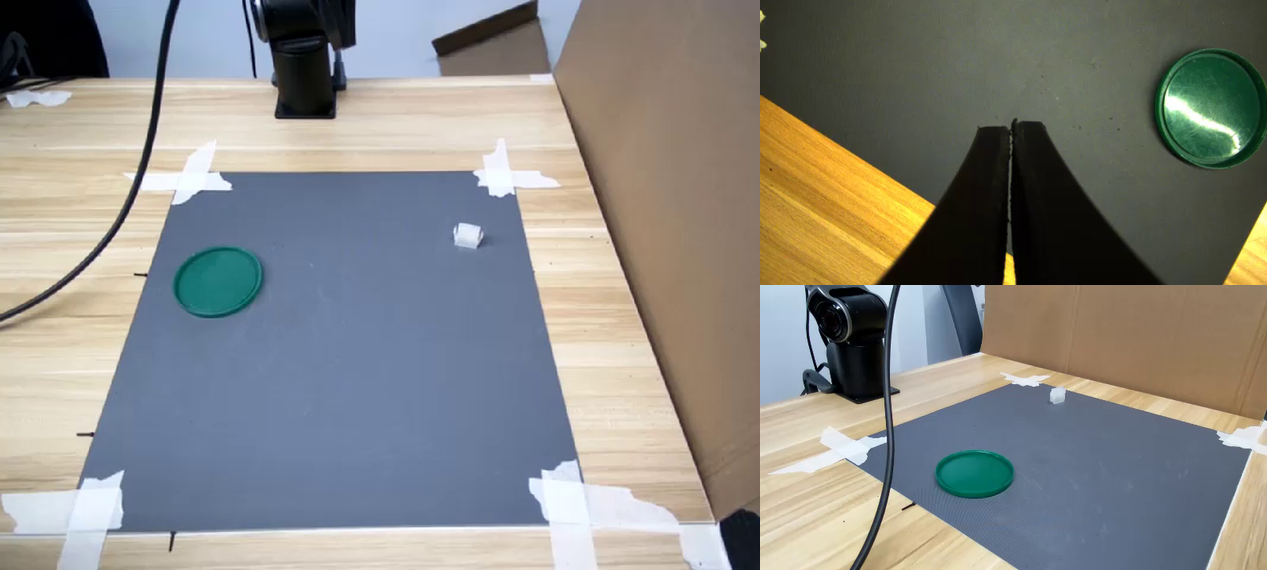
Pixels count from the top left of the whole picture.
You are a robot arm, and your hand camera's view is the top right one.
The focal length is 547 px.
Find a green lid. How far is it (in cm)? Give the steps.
Pixel: (1213, 106)
Opposite edges: (1212, 49), (1212, 168)
Size in the image = 168 - 49 = 119 px
True size ~ 8.2 cm
Distance = focal length * true size / size in the image = 547 * 8.2 / 119 = 37.7 cm
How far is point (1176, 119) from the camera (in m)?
0.38
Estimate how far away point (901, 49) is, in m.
0.36
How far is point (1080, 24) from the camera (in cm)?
37.6
